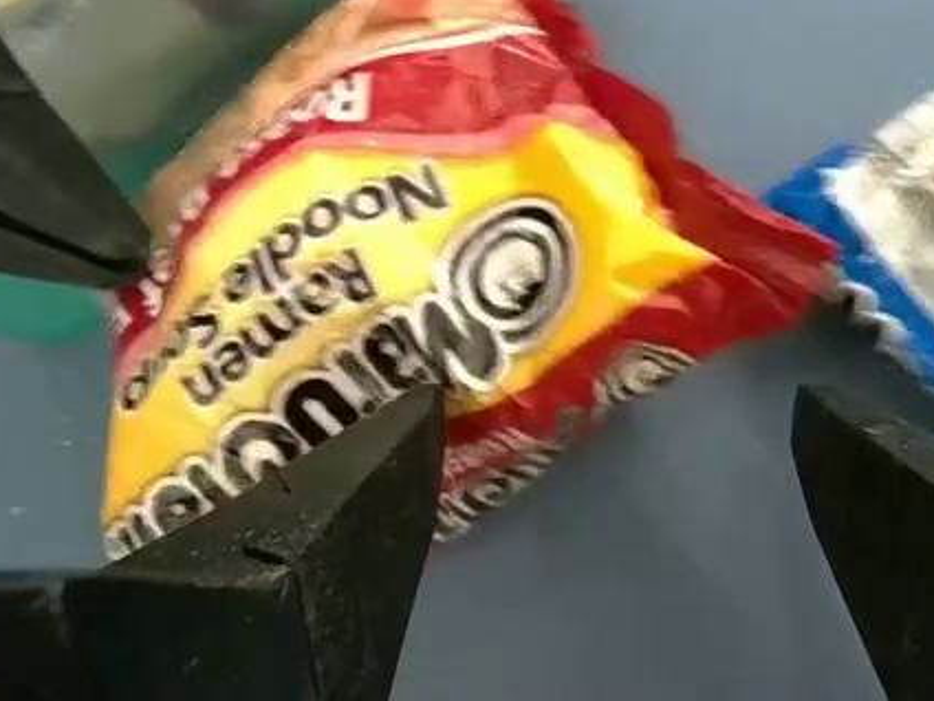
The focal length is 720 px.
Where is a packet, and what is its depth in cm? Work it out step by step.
Position in the image: (377, 283)
Opposite edges: (107, 555), (646, 93)
Span in the image = √((646 - 107)² + (555 - 93)²) = 710 px
Physical span ≈ 11.4 cm
Distance = focal length · physical span / span in the image = 720 · 11.4 / 710 = 11.6 cm
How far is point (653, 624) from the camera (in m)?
0.121
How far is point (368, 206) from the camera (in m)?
0.111
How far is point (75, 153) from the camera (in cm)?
12.5
